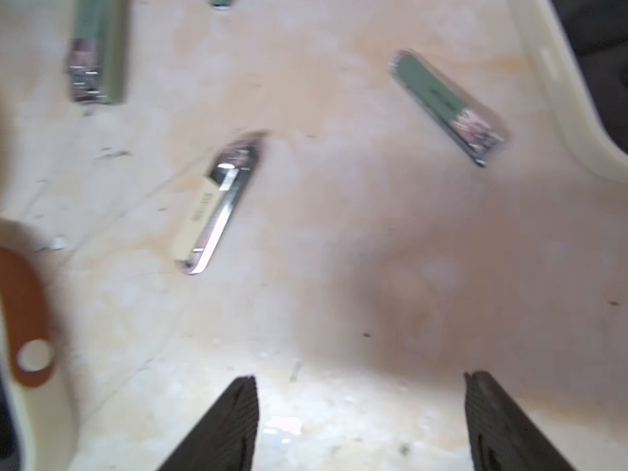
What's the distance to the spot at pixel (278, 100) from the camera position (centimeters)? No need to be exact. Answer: Approximately 15 centimeters.
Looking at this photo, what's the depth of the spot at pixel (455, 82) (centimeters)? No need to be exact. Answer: 14 centimeters, roughly.
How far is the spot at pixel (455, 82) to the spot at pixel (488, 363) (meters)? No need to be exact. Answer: 0.11 meters or so.
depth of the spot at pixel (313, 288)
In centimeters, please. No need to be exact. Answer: About 15 centimeters from the camera.
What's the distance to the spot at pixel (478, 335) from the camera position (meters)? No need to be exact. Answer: The depth is 0.14 meters.
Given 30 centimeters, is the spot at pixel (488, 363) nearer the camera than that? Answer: yes
